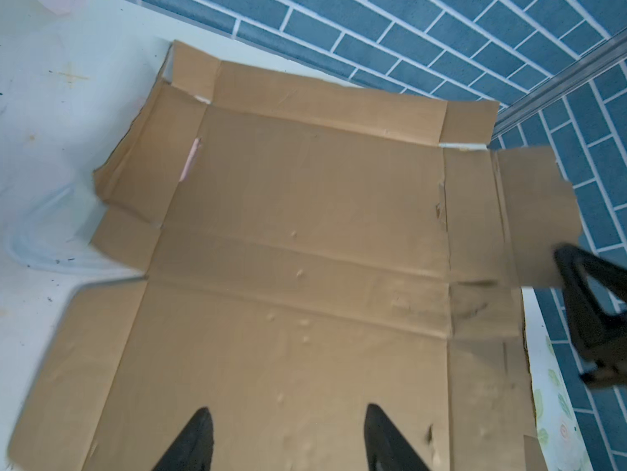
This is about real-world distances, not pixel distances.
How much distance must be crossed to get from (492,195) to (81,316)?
39.6cm

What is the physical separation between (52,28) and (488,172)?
1.535 ft

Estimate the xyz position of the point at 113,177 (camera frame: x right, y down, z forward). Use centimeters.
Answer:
(-19.2, -5.2, 25.5)

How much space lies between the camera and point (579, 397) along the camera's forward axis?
1.955 feet

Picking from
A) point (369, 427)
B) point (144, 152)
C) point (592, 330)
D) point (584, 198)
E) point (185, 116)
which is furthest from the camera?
point (584, 198)

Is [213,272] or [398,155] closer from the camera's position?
[213,272]

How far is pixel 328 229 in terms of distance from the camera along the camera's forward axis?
286 mm

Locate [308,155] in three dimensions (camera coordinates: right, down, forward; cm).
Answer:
(-0.8, -8.0, 31.7)

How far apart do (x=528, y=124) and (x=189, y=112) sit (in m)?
0.754

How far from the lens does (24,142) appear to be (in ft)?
0.743

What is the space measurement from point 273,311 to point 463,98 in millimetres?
646

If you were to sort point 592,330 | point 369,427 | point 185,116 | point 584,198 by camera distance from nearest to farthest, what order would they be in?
1. point 369,427
2. point 592,330
3. point 185,116
4. point 584,198

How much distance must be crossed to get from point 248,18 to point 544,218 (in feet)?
1.419

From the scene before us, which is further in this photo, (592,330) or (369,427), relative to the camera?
(592,330)

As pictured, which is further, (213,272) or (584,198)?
(584,198)

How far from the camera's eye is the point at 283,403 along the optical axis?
0.213 meters

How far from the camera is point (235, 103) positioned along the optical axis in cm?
33.5

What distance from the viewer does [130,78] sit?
11.71 inches

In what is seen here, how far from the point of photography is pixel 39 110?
0.791 ft

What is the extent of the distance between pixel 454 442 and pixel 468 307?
105 mm

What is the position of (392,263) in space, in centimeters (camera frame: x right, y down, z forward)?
(7.4, 2.7, 27.9)

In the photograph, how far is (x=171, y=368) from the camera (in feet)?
0.695

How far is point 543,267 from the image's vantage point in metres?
0.274
